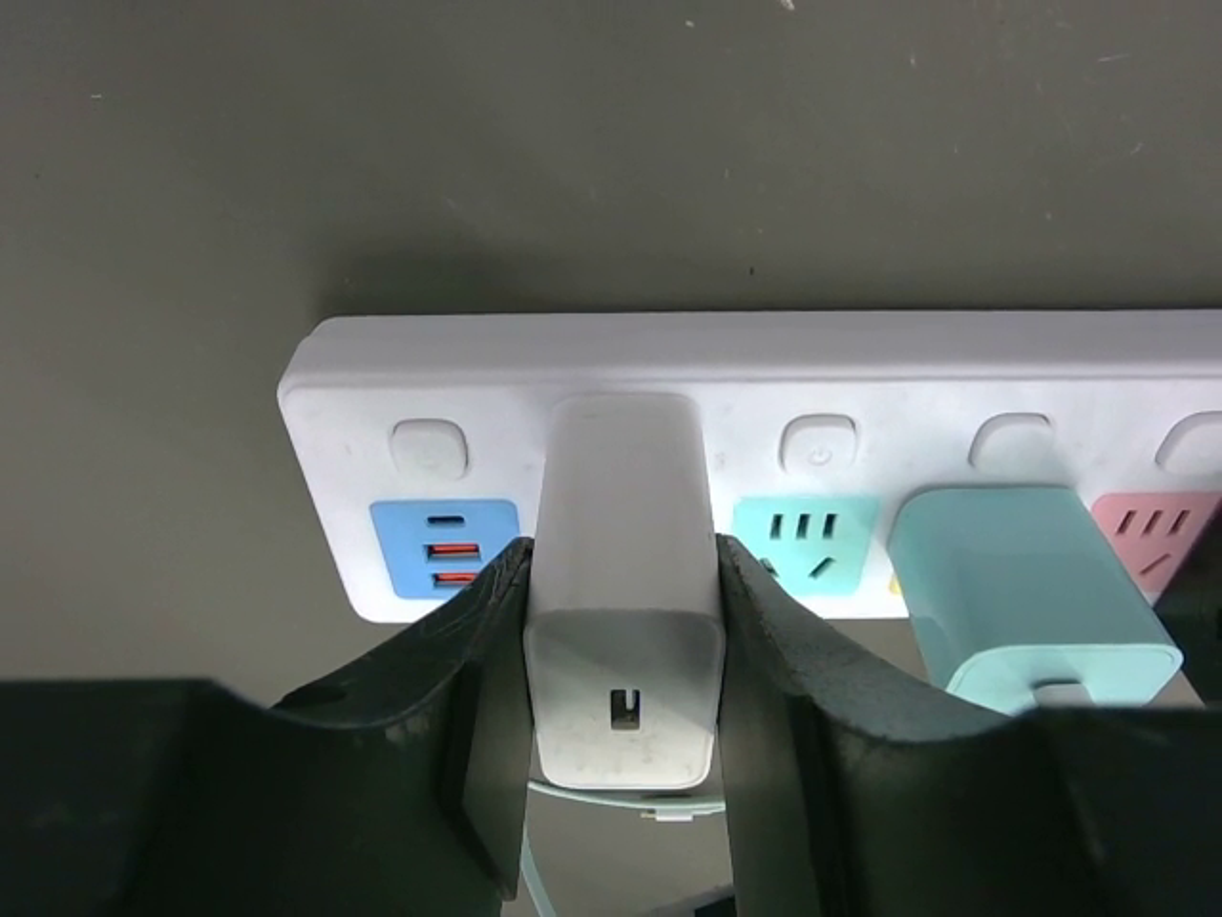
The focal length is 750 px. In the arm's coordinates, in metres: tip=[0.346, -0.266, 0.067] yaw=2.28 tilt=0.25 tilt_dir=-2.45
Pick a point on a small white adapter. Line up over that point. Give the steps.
Small white adapter: pixel (625, 639)
Where the gripper would land: (625, 555)
Gap right in the image ≈ 0.000 m
Gap up in the image ≈ 0.013 m (measured in the arm's xy plane; from this camera angle, the point appears below the landing spot)
Image right, in the arm's axes = (cos(yaw), sin(yaw)) = (cos(2.28), sin(2.28)) = (-0.651, 0.759)
Image up, in the arm's axes = (-sin(yaw), cos(yaw)) = (-0.759, -0.651)
Move = gap right · image right + gap up · image up = 0.000 · (-0.651, 0.759) + 0.013 · (-0.759, -0.651) = (-0.010, -0.008) m
Goal = tip + move = (0.346, -0.266) + (-0.010, -0.008) = (0.336, -0.274) m
Length of the move = √((-0.010)² + (-0.008)²) = 0.013 m
Lined up before moving (within 0.02 m)? 0.013 < 0.02, so yes
